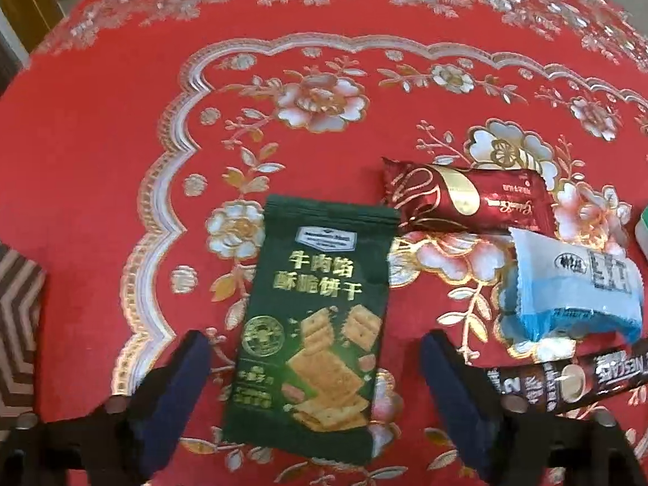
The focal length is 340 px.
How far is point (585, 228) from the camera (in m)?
0.140
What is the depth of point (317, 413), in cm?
11.2
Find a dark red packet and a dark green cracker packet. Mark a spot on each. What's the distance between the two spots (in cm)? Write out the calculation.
Dark red packet: at (438, 198), depth ≈ 13.4 cm
Dark green cracker packet: at (302, 392), depth ≈ 11.4 cm
Difference across the image ≈ 9.0 cm
Depth difference = 13.4 - 11.4 = 2.0 cm
Straight-line distance = √(difference across the image² + depth difference²) = √(9.0² + 2.0²) = 9.2 cm
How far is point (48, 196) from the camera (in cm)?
15.2
